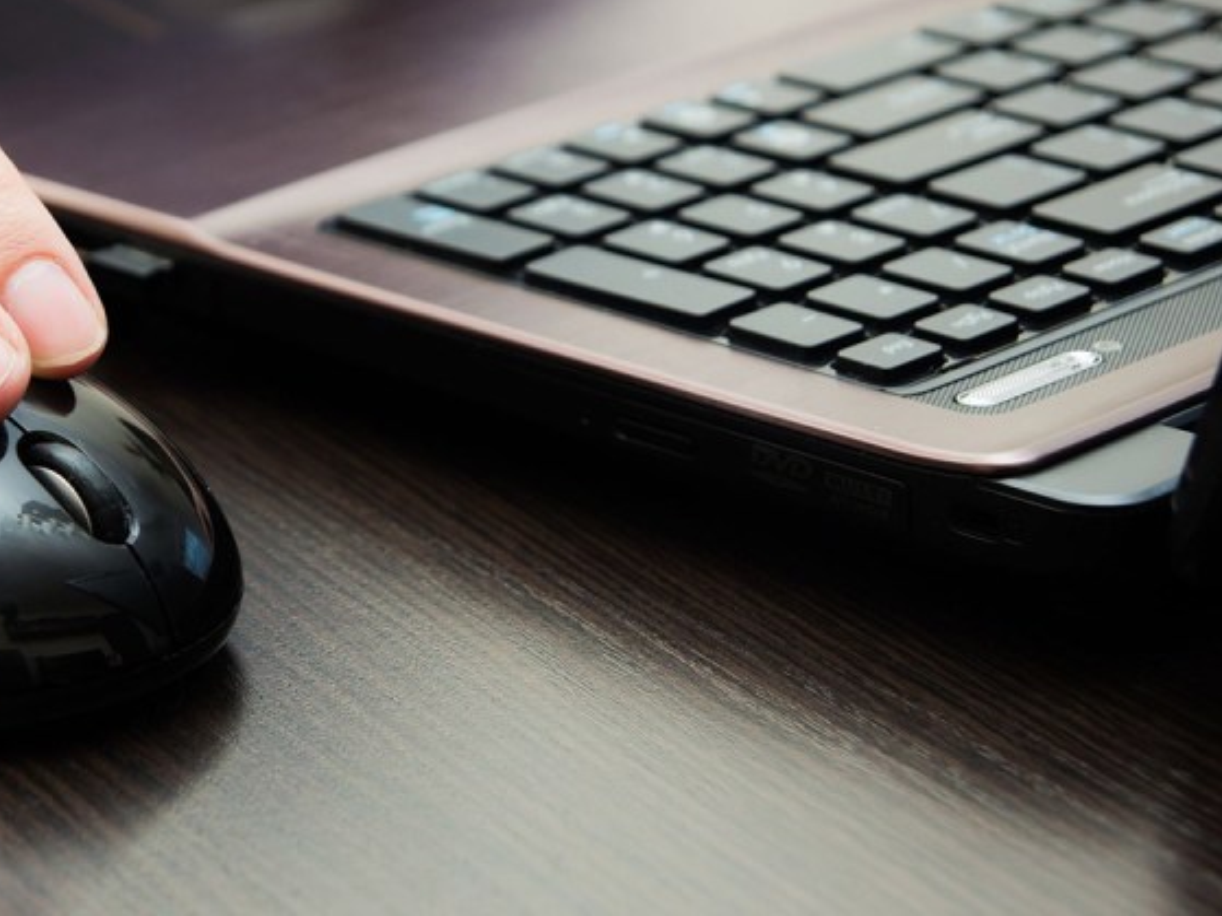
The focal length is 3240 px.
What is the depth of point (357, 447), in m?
0.492
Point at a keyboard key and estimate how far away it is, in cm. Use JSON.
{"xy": [639, 287], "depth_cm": 47.2}
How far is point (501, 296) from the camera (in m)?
0.480
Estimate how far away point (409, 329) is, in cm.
48.0
